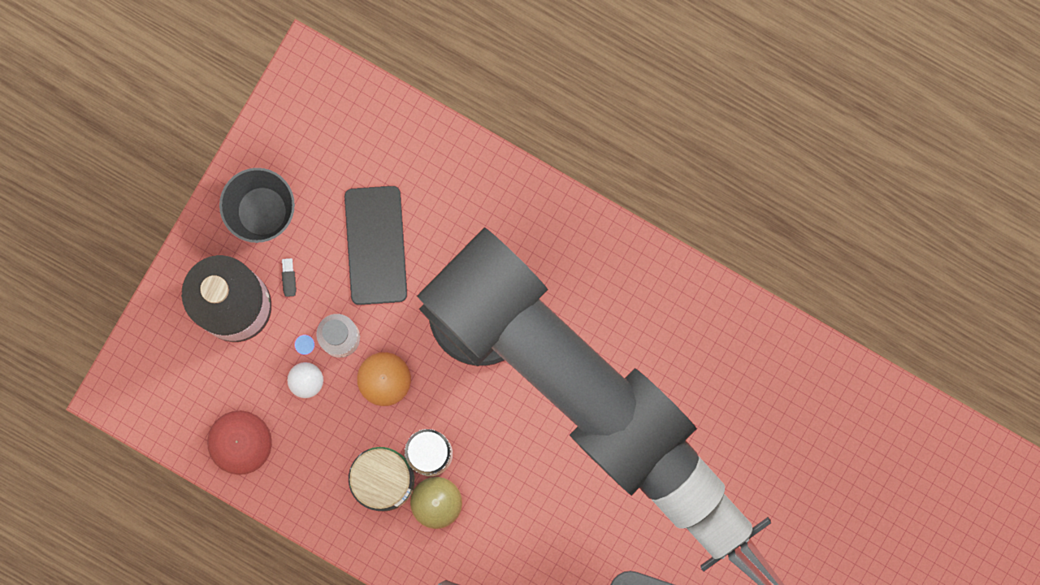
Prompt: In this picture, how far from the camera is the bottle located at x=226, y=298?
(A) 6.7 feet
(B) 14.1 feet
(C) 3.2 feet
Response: (B)

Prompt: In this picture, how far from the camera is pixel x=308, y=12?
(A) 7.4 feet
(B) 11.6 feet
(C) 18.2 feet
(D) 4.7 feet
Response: (C)

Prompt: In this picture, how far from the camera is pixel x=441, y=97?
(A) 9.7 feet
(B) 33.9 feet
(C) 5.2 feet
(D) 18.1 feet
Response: (D)

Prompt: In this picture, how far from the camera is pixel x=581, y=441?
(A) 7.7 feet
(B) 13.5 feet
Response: (B)

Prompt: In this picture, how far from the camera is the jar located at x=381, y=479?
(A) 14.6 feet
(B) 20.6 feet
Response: (A)

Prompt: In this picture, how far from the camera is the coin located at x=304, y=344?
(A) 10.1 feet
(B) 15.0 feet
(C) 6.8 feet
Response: (B)

